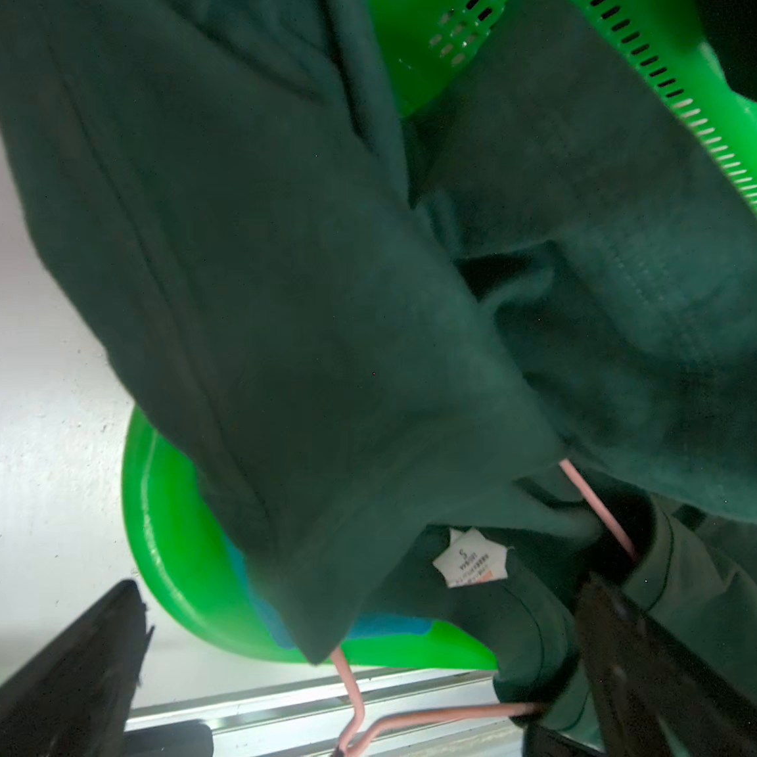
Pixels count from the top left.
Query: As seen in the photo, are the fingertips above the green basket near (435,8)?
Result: No
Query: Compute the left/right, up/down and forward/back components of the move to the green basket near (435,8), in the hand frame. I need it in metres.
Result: Right: 0.033 meters; up: 0.127 meters; forward: 0.168 meters
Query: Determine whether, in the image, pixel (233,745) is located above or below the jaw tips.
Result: Below
